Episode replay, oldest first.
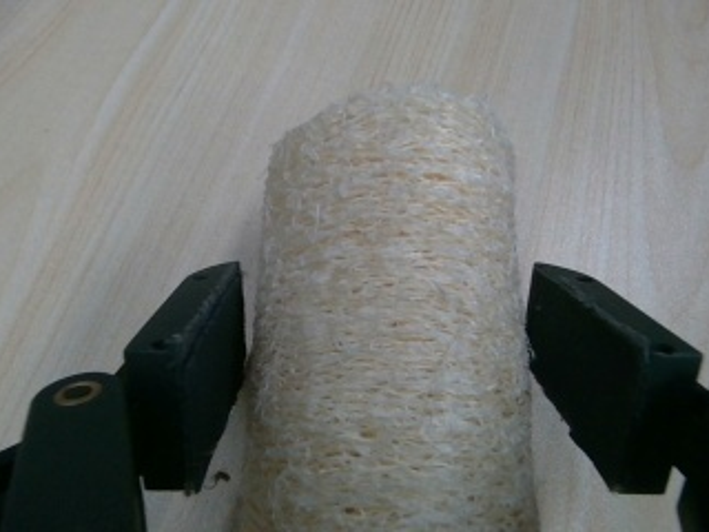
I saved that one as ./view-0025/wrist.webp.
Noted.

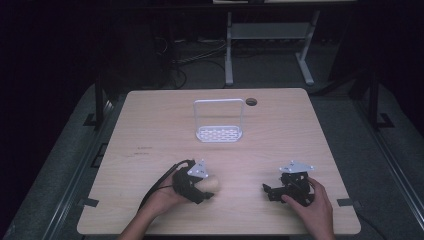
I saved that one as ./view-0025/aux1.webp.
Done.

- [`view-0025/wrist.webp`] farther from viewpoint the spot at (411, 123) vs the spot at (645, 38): the spot at (645, 38)
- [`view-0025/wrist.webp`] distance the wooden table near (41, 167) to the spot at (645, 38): 7 in
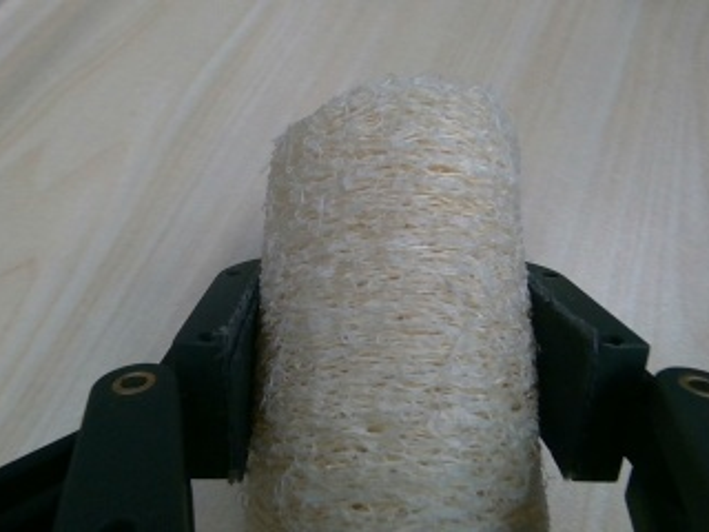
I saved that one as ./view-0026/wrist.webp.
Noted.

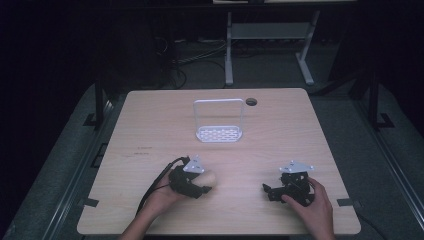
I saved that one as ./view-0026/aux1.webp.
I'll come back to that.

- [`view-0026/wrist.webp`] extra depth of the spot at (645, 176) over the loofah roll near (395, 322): 3 in
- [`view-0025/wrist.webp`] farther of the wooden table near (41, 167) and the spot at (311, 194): the wooden table near (41, 167)
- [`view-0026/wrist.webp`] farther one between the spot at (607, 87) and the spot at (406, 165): the spot at (607, 87)
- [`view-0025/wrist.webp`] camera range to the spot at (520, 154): 5 in
